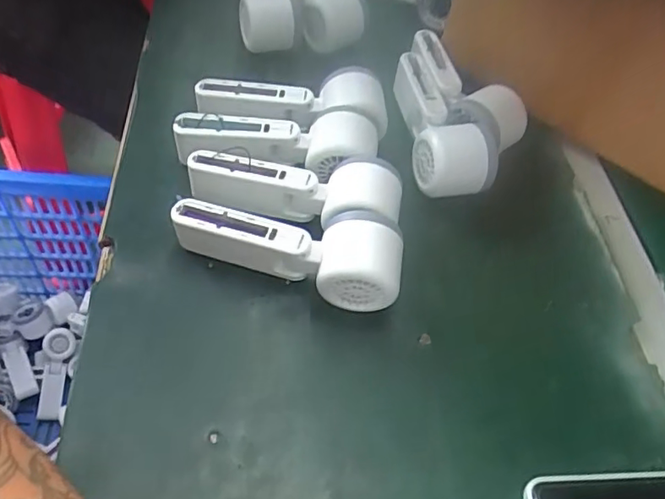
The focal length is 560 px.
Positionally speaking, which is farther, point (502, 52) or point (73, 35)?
point (73, 35)

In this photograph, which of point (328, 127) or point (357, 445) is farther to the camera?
point (328, 127)

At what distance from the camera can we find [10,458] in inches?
10.24

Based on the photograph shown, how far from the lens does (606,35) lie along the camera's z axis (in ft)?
1.561

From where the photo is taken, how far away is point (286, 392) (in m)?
0.374

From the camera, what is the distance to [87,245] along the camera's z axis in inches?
39.48

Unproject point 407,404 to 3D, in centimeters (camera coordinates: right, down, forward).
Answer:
(5.0, 10.5, 38.4)

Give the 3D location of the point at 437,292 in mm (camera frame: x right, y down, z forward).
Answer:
(78, 32, 429)

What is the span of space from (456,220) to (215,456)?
269 mm

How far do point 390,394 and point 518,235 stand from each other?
0.180m

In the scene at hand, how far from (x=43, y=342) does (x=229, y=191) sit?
0.794m

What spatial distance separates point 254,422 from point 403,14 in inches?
18.99

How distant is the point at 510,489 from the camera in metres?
0.358

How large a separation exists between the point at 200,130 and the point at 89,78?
1.316 ft

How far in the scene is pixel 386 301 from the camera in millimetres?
399

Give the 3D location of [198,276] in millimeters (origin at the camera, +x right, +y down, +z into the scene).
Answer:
(-101, 21, 414)

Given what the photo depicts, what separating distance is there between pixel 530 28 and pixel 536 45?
1.7 cm

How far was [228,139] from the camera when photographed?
0.448 metres

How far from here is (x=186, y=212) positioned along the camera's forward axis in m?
0.395

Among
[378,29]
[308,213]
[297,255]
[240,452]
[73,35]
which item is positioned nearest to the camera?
[240,452]

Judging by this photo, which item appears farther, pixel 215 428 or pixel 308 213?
pixel 308 213

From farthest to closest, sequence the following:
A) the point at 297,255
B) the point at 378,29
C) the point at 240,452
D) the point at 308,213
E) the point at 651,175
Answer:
the point at 378,29 → the point at 651,175 → the point at 308,213 → the point at 297,255 → the point at 240,452

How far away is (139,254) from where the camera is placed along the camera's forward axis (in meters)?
0.427
